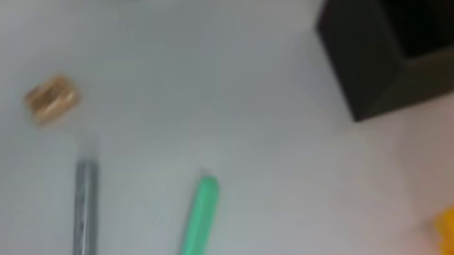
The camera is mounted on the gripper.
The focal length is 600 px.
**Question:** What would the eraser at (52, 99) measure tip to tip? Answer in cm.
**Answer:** 3.4 centimetres

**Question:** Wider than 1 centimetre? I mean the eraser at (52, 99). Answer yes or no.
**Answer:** Yes

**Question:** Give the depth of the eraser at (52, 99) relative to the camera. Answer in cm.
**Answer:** 39.9 centimetres

